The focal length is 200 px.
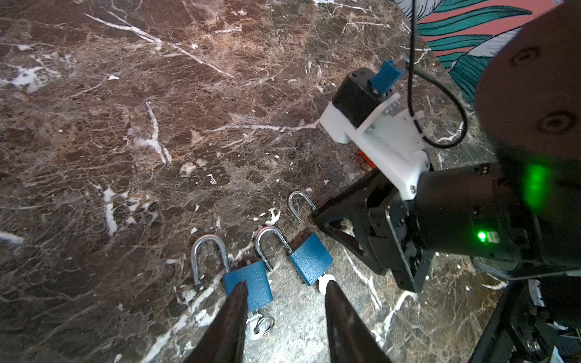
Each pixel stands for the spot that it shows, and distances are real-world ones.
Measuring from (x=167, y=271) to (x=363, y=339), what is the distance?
0.561ft

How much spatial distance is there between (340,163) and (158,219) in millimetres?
221

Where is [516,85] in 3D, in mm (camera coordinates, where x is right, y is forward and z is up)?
(80, 70, 29)

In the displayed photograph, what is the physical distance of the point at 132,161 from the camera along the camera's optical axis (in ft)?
0.64

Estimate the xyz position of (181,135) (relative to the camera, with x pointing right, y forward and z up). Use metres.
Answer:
(-0.111, 0.219, 0.040)

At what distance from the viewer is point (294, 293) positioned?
203 mm

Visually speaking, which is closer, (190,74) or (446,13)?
(190,74)

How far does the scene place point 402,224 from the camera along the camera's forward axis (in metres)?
0.14

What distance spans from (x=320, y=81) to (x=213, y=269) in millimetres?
287

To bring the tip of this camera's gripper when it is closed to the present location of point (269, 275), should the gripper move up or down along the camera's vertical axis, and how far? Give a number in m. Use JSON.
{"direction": "down", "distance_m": 0.042}

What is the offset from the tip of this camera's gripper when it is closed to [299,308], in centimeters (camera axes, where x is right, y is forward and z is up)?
(1.5, 10.6, -7.2)

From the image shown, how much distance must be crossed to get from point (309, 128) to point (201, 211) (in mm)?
171

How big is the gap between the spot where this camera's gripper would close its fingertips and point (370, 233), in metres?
0.09

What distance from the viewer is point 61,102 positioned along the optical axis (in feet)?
0.63

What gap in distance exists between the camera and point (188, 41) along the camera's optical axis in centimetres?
26.4

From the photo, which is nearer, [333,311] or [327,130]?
[333,311]

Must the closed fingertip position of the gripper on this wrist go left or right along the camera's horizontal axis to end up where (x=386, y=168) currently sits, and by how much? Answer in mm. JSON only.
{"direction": "right", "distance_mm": 72}

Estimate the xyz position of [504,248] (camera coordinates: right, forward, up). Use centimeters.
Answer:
(12.3, 11.4, -3.9)

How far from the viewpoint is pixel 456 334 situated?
0.818 ft

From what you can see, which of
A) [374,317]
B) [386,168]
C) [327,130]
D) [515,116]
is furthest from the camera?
[374,317]

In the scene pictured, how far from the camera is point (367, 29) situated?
430 millimetres

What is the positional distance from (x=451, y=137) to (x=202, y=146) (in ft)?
1.49

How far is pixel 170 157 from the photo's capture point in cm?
20.8

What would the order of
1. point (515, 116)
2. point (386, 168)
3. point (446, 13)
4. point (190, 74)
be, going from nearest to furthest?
point (515, 116)
point (386, 168)
point (190, 74)
point (446, 13)

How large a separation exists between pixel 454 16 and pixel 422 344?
0.67m

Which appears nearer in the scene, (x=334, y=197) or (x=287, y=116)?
(x=334, y=197)

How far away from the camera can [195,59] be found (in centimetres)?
25.9
